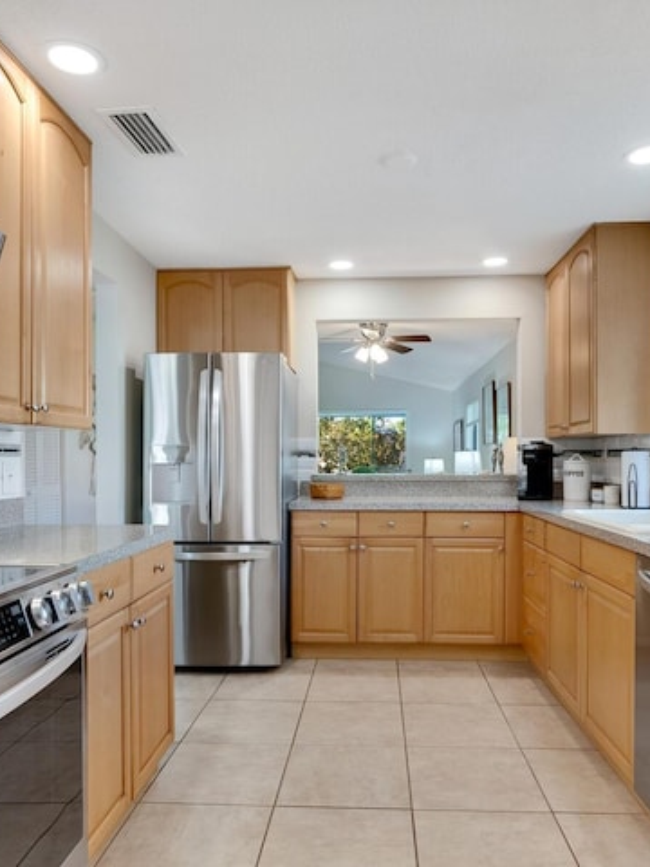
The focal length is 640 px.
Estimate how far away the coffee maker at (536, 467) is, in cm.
392.2
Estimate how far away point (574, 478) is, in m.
3.73
